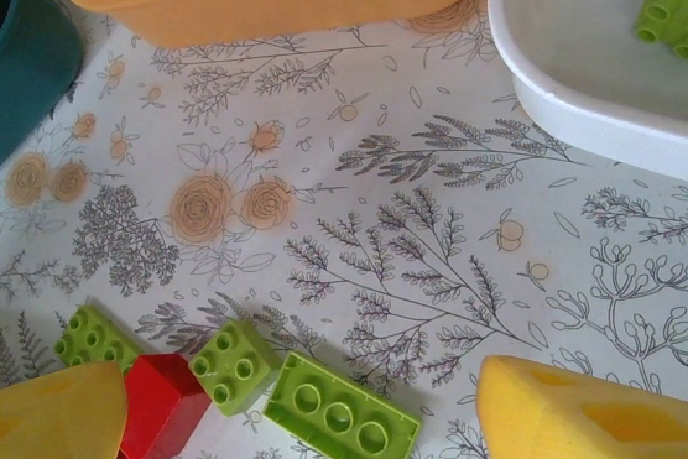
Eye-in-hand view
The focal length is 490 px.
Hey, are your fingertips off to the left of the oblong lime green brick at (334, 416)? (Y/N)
Y
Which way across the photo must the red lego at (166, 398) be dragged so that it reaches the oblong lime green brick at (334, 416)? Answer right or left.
right
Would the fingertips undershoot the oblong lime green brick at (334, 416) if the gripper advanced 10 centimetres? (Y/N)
N
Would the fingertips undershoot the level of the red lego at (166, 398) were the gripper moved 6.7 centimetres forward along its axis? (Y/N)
Y
